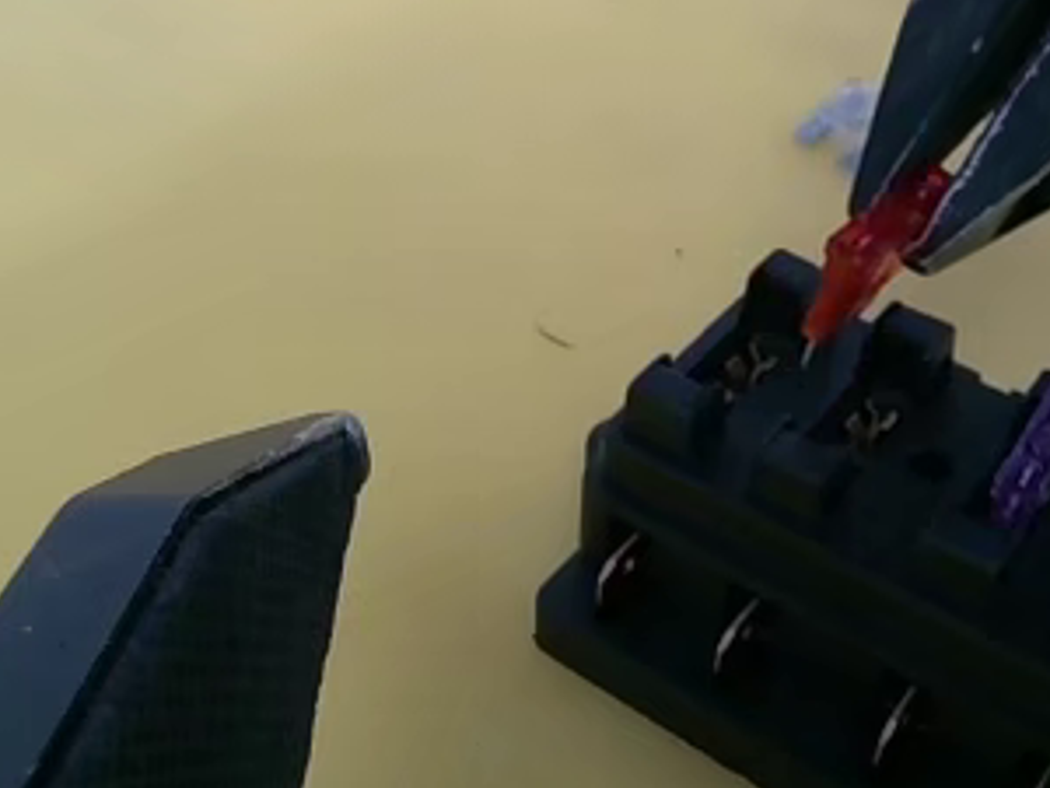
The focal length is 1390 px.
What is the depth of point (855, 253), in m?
0.138
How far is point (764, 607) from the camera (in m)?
0.140
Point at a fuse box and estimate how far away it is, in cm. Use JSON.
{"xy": [932, 635], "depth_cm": 12.9}
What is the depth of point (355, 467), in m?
0.100
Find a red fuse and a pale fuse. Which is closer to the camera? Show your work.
Red fuse: at (862, 257), depth ≈ 13.8 cm
Pale fuse: at (827, 120), depth ≈ 23.5 cm
Depths: 13.8 < 23.5
Closer: red fuse
